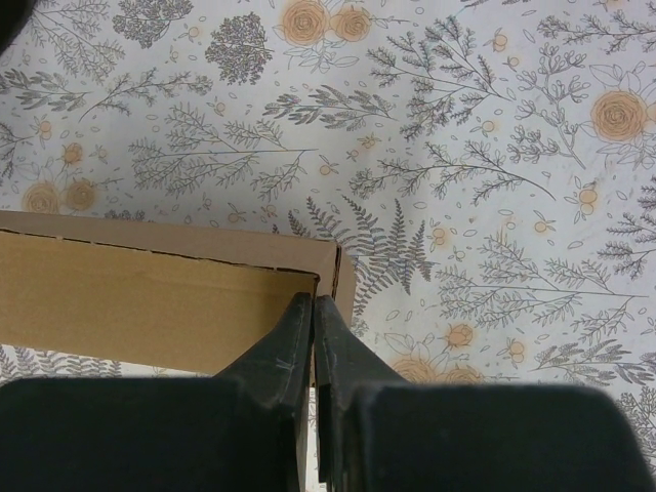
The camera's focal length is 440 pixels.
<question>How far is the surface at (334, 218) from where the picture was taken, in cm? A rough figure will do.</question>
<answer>37 centimetres</answer>
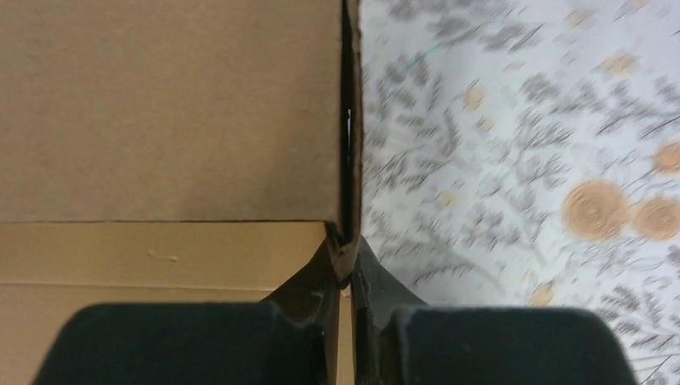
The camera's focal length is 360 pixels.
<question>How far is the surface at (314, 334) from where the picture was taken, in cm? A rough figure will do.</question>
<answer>4 centimetres</answer>
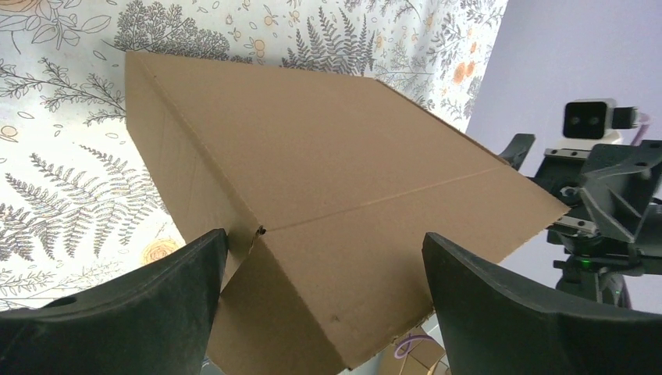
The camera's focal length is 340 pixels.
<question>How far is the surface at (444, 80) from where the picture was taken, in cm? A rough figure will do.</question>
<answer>59 centimetres</answer>
